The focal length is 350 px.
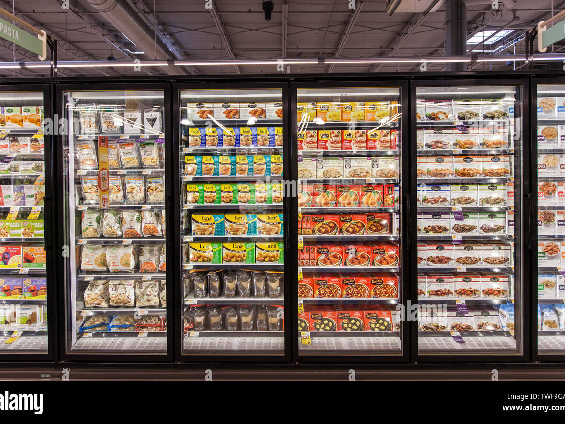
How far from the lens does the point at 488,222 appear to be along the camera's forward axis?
3259 mm

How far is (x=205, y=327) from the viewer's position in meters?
3.38

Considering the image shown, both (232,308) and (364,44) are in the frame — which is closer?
(232,308)

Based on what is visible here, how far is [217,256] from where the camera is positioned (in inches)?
129

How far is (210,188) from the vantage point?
10.8 feet

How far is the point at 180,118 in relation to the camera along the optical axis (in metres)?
2.94

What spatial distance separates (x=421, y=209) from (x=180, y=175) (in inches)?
88.0

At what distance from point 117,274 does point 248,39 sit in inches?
251

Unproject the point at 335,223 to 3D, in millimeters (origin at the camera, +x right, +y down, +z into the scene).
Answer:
(508, 109, 3315)

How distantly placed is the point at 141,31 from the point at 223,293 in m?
4.41

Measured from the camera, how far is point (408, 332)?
9.60 feet

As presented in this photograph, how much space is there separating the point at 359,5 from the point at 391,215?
13.9 feet

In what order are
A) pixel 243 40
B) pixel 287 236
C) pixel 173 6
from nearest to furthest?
1. pixel 287 236
2. pixel 173 6
3. pixel 243 40

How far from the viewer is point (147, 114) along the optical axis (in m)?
3.26

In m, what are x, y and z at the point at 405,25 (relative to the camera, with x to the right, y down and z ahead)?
(2.52, -3.81, 7.10)

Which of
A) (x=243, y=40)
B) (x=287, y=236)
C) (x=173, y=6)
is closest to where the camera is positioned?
(x=287, y=236)

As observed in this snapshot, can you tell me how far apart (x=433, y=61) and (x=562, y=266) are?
229 centimetres

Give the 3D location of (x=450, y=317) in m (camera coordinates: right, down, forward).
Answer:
(1.60, 1.01, 3.32)

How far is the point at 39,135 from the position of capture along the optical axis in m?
3.21

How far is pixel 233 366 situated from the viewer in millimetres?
2953

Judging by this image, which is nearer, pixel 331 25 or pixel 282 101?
pixel 282 101

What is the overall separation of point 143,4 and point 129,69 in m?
3.80

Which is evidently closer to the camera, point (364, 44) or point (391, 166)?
point (391, 166)
